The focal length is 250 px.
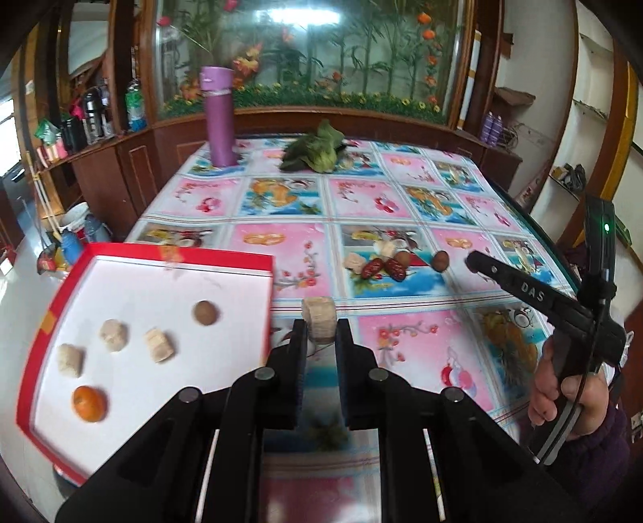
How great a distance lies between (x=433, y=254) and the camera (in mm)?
311

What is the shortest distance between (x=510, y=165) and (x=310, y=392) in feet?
6.031

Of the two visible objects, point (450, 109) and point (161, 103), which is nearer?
point (161, 103)

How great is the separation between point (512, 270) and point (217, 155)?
52.3cm

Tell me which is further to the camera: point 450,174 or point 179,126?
point 179,126

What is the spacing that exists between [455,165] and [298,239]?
0.527 m

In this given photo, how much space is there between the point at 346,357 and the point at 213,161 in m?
0.508

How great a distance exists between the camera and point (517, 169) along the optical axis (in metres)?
1.224

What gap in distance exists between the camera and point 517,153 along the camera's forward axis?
1199 mm

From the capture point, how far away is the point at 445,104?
113.1 centimetres

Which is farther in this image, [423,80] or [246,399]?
[423,80]

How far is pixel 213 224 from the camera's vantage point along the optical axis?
32.3 centimetres

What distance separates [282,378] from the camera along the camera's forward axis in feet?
0.254

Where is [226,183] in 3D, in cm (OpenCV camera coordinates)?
(-16.8, -14.8, 40.9)

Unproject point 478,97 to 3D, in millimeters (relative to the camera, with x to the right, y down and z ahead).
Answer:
(1052, -1108, 1093)

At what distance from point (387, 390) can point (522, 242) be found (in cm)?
49.2

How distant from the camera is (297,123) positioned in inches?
43.69

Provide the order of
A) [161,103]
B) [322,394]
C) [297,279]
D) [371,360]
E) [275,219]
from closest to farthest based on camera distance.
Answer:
[371,360]
[322,394]
[297,279]
[275,219]
[161,103]

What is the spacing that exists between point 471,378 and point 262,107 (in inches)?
52.89

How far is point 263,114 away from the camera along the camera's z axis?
3.447 feet

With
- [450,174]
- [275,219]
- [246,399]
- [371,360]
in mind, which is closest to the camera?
[246,399]

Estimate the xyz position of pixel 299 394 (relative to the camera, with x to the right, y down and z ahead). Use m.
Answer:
(-0.006, 0.042, 0.073)

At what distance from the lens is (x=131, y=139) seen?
91.4 centimetres
